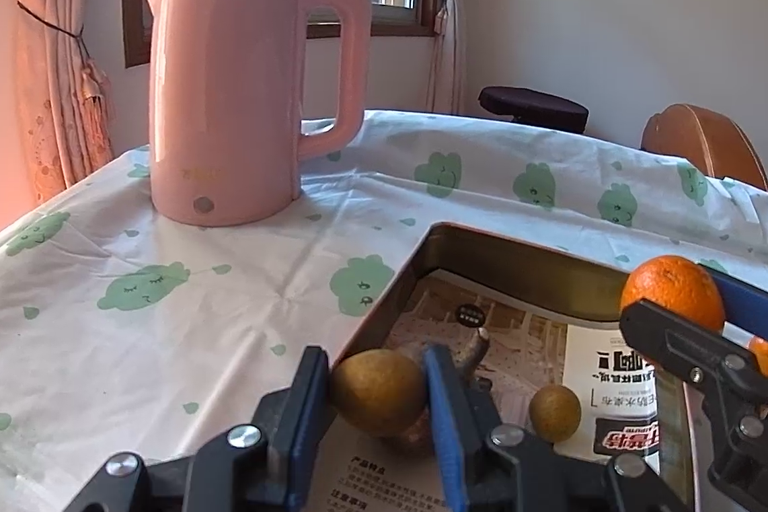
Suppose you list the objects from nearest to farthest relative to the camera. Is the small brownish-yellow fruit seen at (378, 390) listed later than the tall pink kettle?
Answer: no
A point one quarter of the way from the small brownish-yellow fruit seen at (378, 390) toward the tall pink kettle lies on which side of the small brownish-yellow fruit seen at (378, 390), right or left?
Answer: left
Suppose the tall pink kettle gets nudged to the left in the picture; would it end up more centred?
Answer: no
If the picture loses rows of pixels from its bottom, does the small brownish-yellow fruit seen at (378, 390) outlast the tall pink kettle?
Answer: no
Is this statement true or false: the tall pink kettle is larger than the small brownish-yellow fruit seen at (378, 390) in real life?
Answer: true
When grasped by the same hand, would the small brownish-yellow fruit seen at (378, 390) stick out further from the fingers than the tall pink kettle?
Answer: no
